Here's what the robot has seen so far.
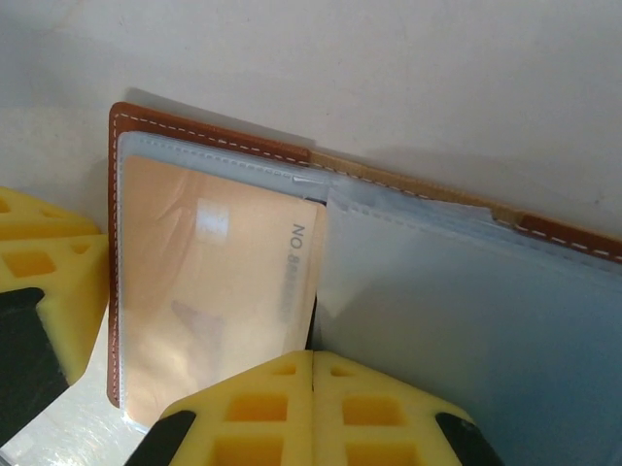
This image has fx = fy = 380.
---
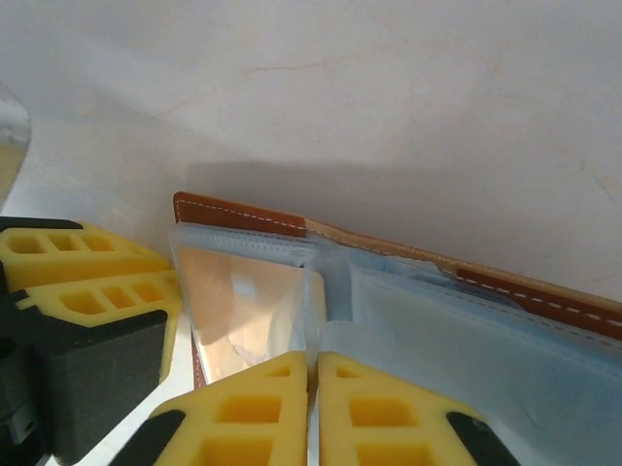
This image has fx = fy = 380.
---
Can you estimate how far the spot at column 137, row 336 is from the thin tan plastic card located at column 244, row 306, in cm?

3.5

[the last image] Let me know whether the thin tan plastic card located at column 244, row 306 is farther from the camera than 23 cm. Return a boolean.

false

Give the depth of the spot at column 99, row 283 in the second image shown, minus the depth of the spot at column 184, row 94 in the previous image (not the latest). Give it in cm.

2.5

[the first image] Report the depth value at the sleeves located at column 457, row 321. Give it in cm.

7.6

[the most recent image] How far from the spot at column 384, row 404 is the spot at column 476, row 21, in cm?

10.8

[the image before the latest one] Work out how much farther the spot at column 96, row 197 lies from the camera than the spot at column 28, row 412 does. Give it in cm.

2.4

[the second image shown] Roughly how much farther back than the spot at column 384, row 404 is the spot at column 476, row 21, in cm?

4.0

